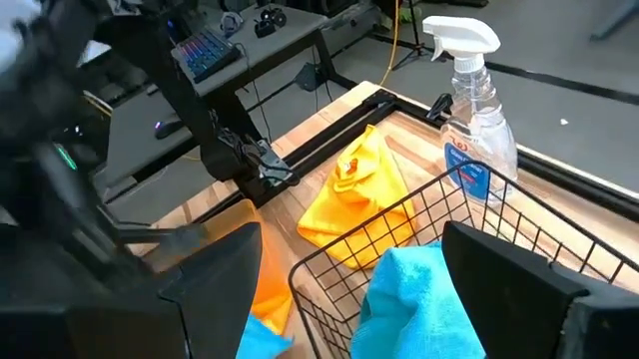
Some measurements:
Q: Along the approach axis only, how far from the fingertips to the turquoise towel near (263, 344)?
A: ~9.1 in.
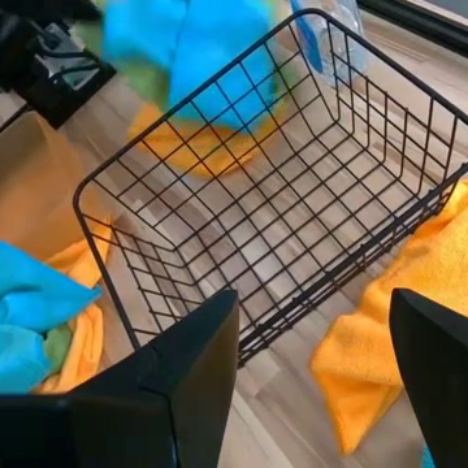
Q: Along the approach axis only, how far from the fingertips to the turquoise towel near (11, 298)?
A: ~11.3 in.
